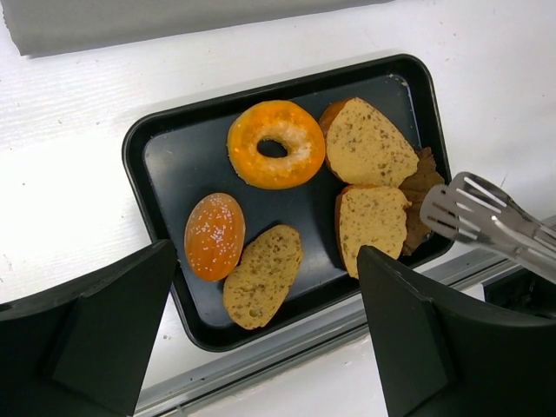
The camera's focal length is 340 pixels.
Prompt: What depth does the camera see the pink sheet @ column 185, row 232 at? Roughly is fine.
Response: No pink sheet in view, so I can't say.

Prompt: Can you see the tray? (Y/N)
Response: Y

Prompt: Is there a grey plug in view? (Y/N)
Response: N

